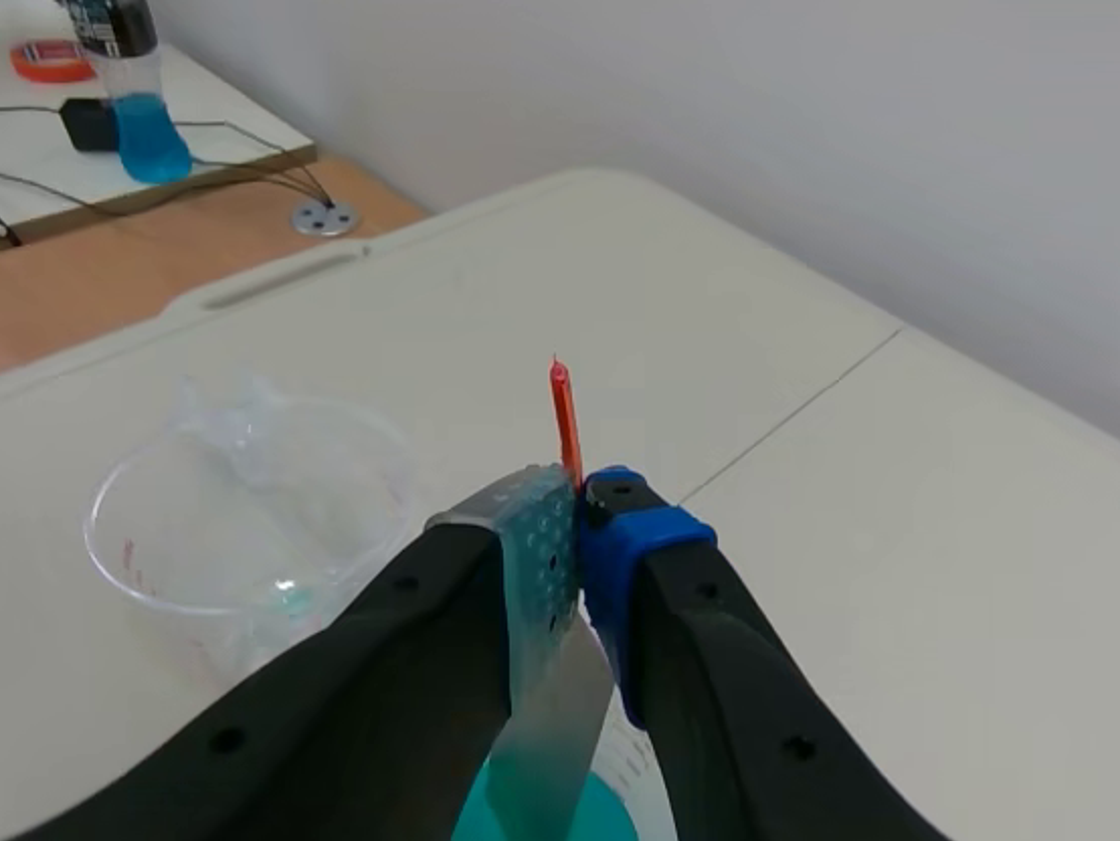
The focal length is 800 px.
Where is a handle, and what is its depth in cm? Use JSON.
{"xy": [277, 273], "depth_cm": 47.0}
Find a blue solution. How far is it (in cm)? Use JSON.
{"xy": [152, 150], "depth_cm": 85.4}
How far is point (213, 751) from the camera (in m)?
0.063
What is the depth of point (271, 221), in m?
0.867
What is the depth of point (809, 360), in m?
0.475
